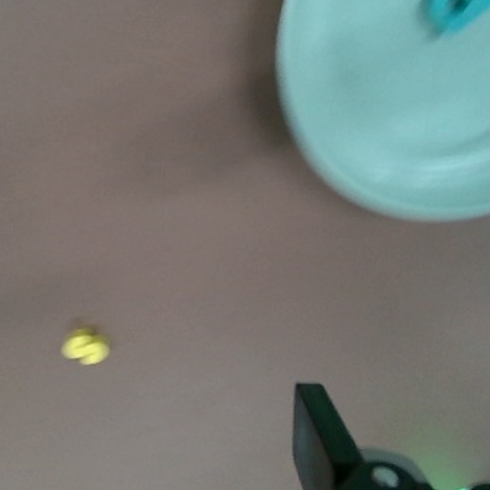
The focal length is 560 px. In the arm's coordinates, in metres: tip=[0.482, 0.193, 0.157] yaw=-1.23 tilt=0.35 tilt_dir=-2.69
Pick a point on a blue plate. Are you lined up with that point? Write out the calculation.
Blue plate: pixel (424, 123)
Spot straight below the gripper: (139, 169)
Error right in the picture ≈ 0.153 m
Error up in the picture ≈ 0.024 m
Picture right, in the arm's axes = (cos(yaw), sin(yaw)) = (cos(-1.23), sin(-1.23)) = (0.334, -0.942)
Picture up, in the arm's axes = (-sin(yaw), cos(yaw)) = (0.942, 0.334)
Move = error right · picture right + error up · picture up = 0.153 · (0.334, -0.942) + 0.024 · (0.942, 0.334) = (0.074, -0.136) m
Target = tip + move = (0.482, 0.193) + (0.074, -0.136) = (0.556, 0.057) m
Length of the move = √(0.074² + (-0.136)²) = 0.155 m
Lined up (within 0.02 m)? 0.155 ≥ 0.02, so no
